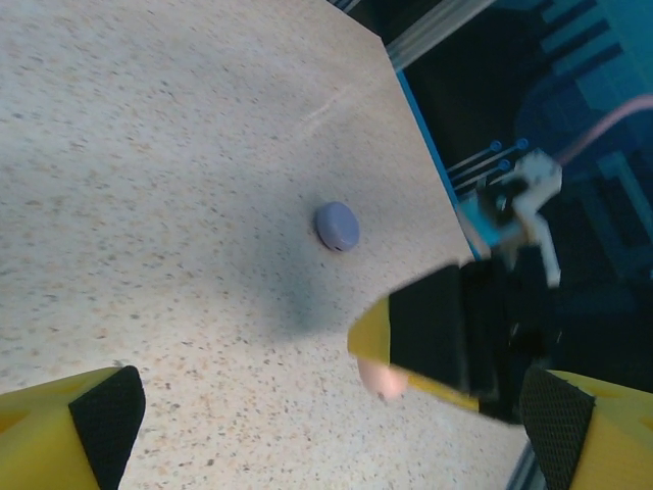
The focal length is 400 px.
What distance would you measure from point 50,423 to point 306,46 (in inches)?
20.34

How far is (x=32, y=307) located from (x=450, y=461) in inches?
14.76

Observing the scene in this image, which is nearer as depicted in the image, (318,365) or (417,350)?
(417,350)

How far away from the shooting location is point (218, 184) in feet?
0.986

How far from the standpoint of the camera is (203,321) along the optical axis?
0.247 metres

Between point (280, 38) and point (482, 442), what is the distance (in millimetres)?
515

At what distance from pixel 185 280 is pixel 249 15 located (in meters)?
0.323

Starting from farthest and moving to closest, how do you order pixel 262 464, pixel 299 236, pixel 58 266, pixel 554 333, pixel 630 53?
pixel 630 53 > pixel 299 236 > pixel 262 464 > pixel 58 266 > pixel 554 333

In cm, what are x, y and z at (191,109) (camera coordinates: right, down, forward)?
(-10.5, -10.5, 30.8)

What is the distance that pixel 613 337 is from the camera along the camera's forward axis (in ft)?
0.520

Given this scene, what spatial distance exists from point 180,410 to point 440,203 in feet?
1.699

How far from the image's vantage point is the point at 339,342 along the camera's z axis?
1.089ft

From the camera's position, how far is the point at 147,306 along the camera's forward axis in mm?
224

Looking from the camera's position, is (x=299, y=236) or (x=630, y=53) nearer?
(x=299, y=236)

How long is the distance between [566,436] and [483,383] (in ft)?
0.301

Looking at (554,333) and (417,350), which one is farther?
(417,350)

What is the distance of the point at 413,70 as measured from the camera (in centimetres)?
78.0

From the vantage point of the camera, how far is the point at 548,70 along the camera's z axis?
63.4 cm

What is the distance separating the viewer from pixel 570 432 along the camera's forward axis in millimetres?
77

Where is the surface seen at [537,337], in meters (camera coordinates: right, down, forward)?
(0.085, 0.038, 0.160)

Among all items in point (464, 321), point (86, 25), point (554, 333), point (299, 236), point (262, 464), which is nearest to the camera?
point (554, 333)

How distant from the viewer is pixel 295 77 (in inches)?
17.65

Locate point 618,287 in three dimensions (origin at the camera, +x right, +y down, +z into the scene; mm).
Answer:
(128, 19, 172)
